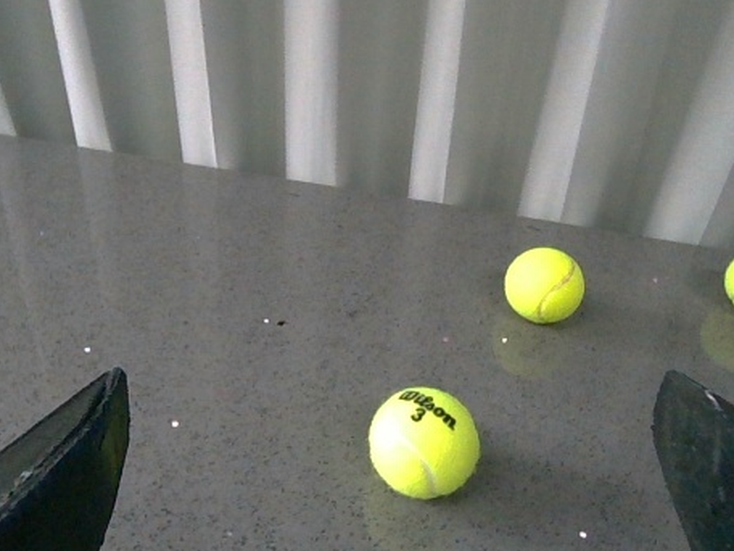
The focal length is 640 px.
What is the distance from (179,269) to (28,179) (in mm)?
291

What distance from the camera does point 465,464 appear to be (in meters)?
0.390

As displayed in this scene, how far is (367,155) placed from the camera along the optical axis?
0.757 metres

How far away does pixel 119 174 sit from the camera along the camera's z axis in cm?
77.6

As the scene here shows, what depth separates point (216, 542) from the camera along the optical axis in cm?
36.7

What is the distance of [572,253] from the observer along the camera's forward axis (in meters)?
0.690

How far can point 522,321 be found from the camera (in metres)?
0.577

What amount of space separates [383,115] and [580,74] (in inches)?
8.22

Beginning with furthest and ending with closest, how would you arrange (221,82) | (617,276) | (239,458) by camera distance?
(221,82)
(617,276)
(239,458)

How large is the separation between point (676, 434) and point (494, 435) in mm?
374

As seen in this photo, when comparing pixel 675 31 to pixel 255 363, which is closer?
pixel 255 363

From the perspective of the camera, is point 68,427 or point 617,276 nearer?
point 68,427

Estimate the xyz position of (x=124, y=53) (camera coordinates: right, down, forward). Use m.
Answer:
(-0.290, -0.265, 0.746)

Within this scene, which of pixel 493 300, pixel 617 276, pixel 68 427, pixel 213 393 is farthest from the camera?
pixel 617 276

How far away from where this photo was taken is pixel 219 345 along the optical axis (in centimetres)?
51.5

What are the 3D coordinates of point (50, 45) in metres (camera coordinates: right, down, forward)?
(-0.389, -0.282, 0.758)

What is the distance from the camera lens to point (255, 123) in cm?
76.7

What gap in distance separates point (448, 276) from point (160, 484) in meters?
0.339

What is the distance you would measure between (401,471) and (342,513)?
4.7 cm

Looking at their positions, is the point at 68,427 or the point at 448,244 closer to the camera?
the point at 68,427

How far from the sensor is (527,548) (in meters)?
0.383

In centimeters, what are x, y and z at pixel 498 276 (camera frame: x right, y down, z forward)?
(12.7, 0.1, 63.8)

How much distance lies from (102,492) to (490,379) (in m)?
0.442
